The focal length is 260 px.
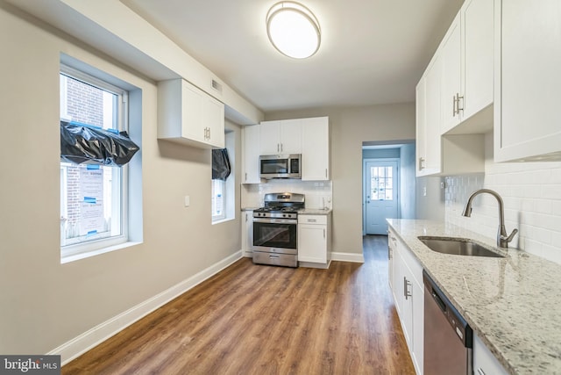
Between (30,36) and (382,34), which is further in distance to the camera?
(382,34)

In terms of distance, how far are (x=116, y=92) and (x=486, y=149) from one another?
3202mm

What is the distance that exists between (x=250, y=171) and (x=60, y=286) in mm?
3095

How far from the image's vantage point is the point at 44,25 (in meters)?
1.73

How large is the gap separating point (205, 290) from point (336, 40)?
3.04 meters

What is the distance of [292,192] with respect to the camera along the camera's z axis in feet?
15.1

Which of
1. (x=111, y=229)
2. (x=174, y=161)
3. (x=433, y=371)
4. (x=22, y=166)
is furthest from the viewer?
(x=174, y=161)

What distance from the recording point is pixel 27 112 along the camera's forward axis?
1640mm

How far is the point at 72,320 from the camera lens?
1.87 m

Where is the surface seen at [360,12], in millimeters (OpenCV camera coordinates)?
(630, -1371, 2023)

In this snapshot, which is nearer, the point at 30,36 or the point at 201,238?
the point at 30,36

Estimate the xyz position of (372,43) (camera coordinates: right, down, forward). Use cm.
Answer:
(88, -137, 245)

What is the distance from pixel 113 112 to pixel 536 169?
322cm

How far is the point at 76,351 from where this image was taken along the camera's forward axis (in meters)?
1.88

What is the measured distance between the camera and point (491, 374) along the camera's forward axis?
73 cm

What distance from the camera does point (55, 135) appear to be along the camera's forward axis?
1.80m

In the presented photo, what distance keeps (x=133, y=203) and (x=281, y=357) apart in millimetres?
1908

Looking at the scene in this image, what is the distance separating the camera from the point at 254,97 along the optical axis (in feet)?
13.0

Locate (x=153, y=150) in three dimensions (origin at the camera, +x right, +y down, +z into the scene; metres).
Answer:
(-1.29, -0.38, 2.62)

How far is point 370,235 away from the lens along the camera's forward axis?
22.4 feet

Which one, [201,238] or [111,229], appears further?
[201,238]

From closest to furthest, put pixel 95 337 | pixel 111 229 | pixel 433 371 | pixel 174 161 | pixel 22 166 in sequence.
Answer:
pixel 433 371, pixel 22 166, pixel 95 337, pixel 111 229, pixel 174 161

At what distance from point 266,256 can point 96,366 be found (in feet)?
8.39
